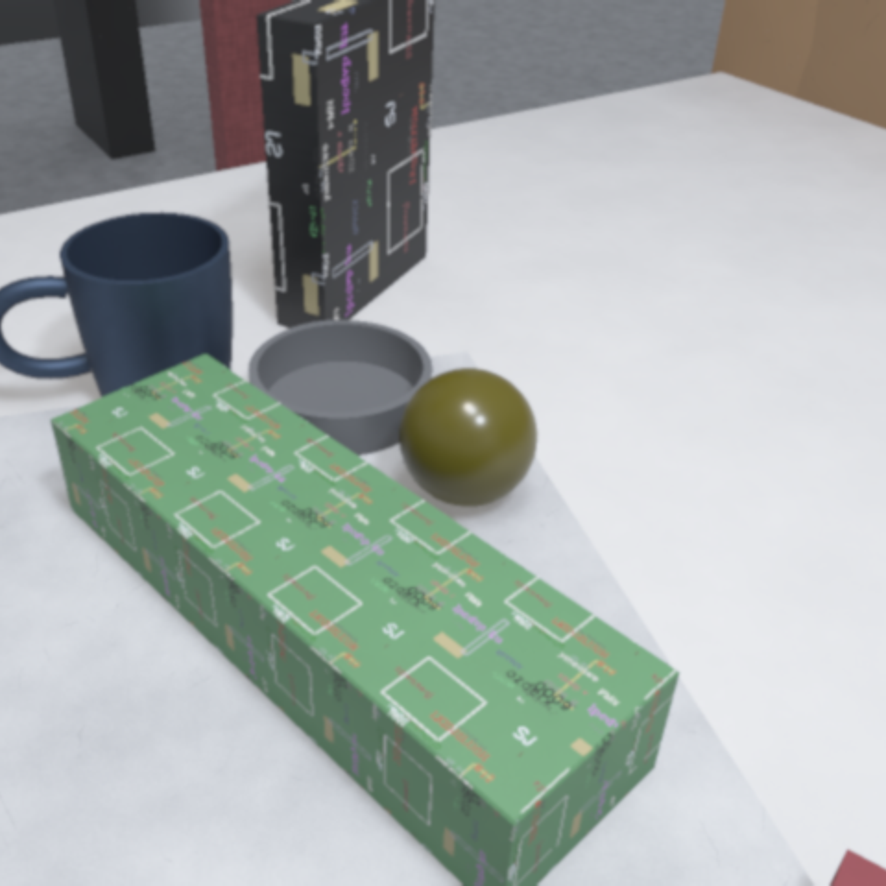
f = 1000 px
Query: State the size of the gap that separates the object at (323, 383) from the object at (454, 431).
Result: 1.4 cm
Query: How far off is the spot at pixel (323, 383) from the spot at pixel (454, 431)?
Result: 12.4 cm
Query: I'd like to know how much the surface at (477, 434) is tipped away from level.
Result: 52°
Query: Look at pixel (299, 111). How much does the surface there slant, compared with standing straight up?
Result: 0°
